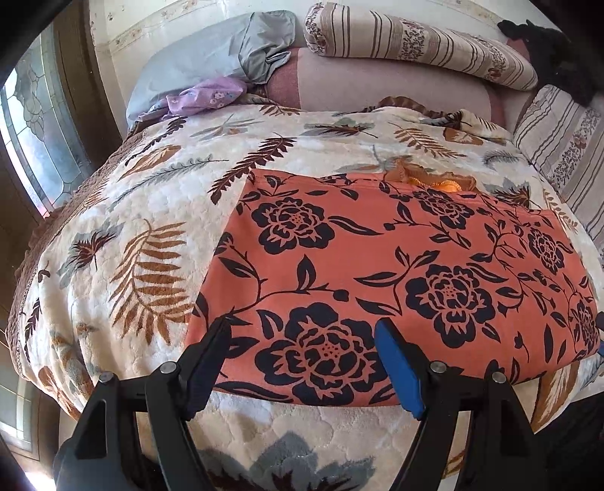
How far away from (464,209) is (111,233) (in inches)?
18.58

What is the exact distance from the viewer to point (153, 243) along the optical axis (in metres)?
0.232

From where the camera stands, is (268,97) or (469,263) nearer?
(469,263)

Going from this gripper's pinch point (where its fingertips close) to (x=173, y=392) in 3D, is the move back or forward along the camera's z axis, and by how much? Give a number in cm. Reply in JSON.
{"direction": "back", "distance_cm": 7.1}

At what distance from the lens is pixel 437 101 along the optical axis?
46.4 centimetres

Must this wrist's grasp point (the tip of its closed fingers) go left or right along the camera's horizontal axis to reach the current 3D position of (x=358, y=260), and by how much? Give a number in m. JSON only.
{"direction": "right", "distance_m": 0.045}

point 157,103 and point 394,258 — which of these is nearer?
point 394,258

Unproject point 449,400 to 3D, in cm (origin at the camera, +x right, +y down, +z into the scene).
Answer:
(4.8, 4.6, 5.4)

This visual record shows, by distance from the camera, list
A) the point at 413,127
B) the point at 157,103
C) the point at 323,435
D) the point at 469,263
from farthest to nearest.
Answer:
the point at 157,103 > the point at 413,127 > the point at 469,263 > the point at 323,435

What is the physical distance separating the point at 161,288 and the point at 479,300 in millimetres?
276

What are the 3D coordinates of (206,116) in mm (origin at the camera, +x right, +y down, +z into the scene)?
(-261, -396, 511)

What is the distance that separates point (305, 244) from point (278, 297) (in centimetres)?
5.4

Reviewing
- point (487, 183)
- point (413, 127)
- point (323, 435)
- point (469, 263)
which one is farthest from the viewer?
point (413, 127)

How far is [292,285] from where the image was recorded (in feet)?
0.548

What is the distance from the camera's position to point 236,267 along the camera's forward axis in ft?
0.580

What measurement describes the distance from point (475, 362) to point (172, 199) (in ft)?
1.270

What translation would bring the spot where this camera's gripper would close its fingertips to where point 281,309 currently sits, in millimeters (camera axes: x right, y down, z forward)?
(-13, -1, 25)

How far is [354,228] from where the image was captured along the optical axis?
203mm

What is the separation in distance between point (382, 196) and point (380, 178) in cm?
5.9

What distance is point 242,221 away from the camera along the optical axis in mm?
209

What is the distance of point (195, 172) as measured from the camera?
0.342m

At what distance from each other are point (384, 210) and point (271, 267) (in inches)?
4.96

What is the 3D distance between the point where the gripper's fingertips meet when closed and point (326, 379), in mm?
39

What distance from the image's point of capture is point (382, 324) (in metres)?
0.106

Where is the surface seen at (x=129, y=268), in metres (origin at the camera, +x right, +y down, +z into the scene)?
(-0.193, 0.010, 0.208)

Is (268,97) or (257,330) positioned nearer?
(257,330)

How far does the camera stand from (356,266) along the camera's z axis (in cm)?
17.4
